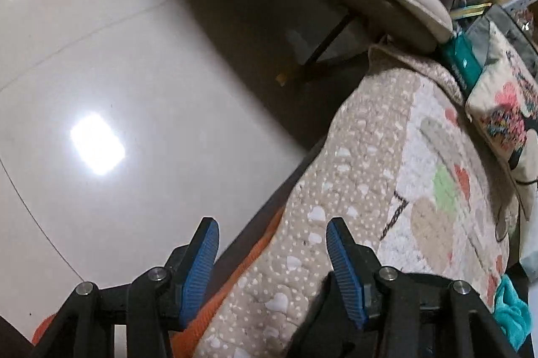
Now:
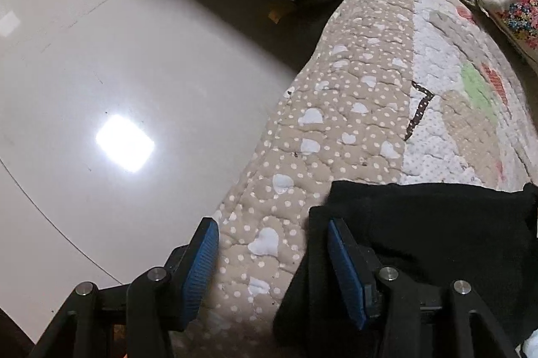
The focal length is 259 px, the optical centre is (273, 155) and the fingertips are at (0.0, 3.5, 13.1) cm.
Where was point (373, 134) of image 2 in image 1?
[359, 233]
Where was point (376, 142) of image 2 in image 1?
[360, 240]
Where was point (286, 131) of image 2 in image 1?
[298, 223]
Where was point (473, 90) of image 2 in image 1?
[441, 193]
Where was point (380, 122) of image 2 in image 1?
[365, 224]
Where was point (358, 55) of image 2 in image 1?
[358, 163]
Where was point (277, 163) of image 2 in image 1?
[290, 247]
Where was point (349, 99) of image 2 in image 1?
[346, 203]
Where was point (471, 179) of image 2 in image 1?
[423, 268]
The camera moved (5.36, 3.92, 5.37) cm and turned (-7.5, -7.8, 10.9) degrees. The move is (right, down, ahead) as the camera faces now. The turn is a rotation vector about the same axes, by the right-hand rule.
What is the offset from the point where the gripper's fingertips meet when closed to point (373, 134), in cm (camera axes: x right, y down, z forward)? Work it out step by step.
In image 1: (359, 233)
Lens distortion: too large to triangulate
Depth by eye ≈ 16.5 cm
Right of the camera ≈ 6.8 cm
Down from the camera ≈ -1.4 cm
Offset = (right, down, depth) - fingertips = (6.8, -1.4, 16.5) - (0.0, 3.5, 13.1) = (6.8, -4.9, 3.4) cm
Between the fingers? no
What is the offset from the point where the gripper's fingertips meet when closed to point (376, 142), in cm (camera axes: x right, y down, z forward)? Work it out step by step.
In image 1: (360, 240)
Lens distortion: too large to triangulate
Depth by eye ≈ 16.1 cm
Right of the camera ≈ 6.8 cm
Down from the camera ≈ -0.9 cm
Offset = (right, down, depth) - fingertips = (6.8, -0.9, 16.1) - (0.0, 3.5, 13.1) = (6.8, -4.4, 3.0) cm
Between the fingers? no
